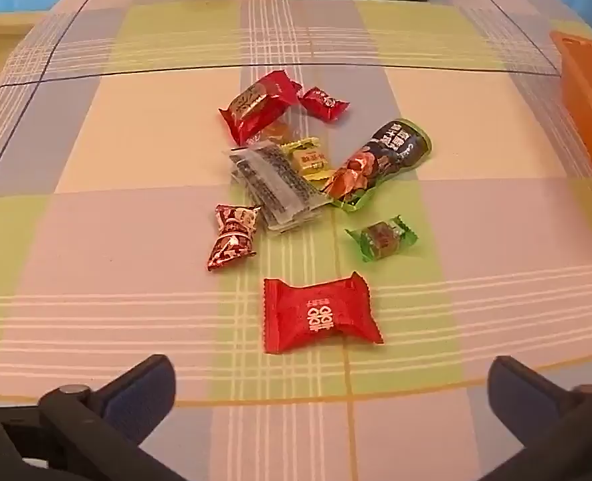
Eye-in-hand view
> What's the camera's distance to point (213, 395)? Measure in cm. A rough figure will do. Tell me briefly.
Estimated at 27 cm.
> Could you check if point (179, 253) is closer to the camera than 76 cm? Write 1 for yes and 0 for no.
1
> Point (341, 92) vs point (264, 414), which is nearer the lens? Tell me briefly.
point (264, 414)
